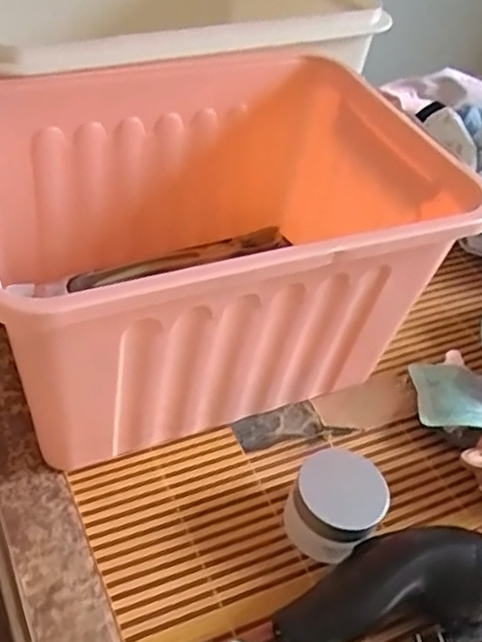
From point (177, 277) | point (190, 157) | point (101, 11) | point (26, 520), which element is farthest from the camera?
point (101, 11)

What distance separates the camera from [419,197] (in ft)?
1.471

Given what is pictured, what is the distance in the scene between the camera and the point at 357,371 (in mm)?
500

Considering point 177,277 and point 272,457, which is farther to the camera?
point 272,457

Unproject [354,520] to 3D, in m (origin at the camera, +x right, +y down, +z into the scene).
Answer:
(0.064, 0.112, 0.386)

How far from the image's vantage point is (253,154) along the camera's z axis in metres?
0.532

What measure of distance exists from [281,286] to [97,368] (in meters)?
0.107

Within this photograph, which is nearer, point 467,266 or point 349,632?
point 349,632

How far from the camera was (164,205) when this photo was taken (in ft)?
1.755

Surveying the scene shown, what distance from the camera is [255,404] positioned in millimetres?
464

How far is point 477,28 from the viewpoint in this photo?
161.2cm

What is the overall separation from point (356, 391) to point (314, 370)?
0.183 feet

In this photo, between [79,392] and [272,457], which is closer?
[79,392]

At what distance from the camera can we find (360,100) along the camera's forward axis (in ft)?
1.569

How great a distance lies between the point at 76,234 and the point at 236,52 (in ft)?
0.616

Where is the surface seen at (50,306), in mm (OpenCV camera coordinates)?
(-83, -6, 289)

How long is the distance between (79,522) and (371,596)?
17.2cm

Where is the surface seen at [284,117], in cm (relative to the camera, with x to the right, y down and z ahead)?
(3.4, -15.8, 52.0)

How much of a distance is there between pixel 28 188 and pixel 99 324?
0.715 ft

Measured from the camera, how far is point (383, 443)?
477mm

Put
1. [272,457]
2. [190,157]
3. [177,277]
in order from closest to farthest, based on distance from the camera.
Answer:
[177,277] < [272,457] < [190,157]

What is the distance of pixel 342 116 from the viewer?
505 millimetres
